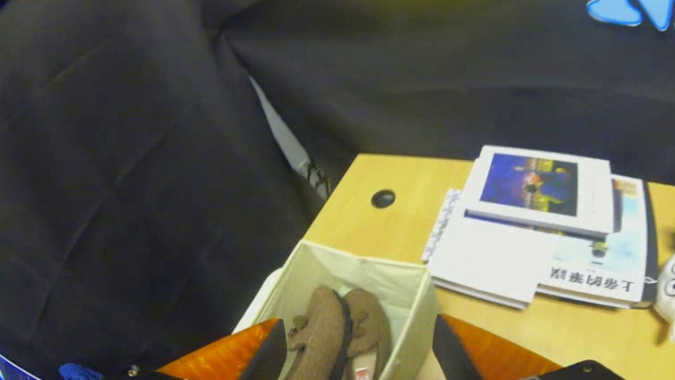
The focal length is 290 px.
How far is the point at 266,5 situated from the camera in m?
0.590

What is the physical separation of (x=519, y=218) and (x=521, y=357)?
0.332 meters

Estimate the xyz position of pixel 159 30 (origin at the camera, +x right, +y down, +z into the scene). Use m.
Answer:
(-0.519, -0.531, 0.603)

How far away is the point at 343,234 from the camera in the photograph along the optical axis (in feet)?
1.910

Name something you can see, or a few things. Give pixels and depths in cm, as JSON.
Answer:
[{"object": "open beige fabric storage box", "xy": [405, 295], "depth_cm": 36.1}, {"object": "table", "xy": [405, 219], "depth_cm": 54.9}]

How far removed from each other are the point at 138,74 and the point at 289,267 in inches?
28.22

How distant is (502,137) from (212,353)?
2.111 ft

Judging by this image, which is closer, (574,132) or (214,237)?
(574,132)

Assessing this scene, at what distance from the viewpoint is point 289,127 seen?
94.9 centimetres

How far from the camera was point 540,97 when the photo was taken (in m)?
0.431

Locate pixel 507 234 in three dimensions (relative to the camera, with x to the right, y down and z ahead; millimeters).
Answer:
(240, 70, 363)

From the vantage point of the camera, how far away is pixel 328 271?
0.436m

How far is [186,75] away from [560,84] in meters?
0.906

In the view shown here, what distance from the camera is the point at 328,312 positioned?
37.7 cm

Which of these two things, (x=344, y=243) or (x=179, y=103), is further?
(x=179, y=103)

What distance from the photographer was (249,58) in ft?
2.553

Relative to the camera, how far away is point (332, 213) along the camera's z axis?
0.640 meters

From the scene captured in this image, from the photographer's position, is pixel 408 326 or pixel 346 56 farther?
pixel 346 56
